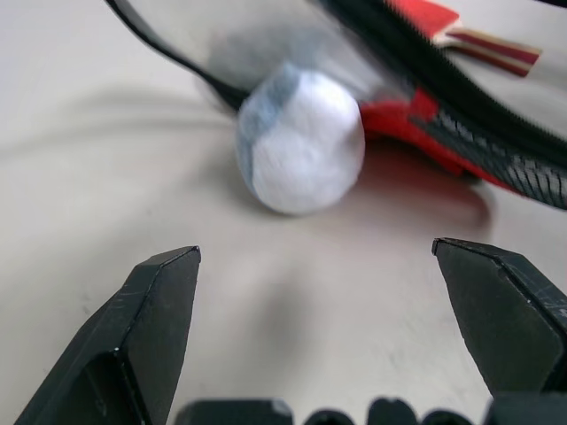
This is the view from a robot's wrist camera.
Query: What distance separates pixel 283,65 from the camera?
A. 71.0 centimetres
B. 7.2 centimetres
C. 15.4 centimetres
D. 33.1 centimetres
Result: C. 15.4 centimetres
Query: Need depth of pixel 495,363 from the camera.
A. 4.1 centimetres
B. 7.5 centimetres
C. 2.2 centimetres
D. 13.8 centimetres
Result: B. 7.5 centimetres
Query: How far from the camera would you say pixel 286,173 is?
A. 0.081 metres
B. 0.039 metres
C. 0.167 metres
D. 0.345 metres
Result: C. 0.167 metres
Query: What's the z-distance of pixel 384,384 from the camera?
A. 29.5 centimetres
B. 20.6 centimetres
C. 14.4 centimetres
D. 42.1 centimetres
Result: C. 14.4 centimetres
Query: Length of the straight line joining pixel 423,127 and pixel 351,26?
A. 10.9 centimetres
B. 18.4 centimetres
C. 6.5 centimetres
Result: C. 6.5 centimetres
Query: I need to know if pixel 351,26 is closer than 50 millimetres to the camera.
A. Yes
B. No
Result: B. No
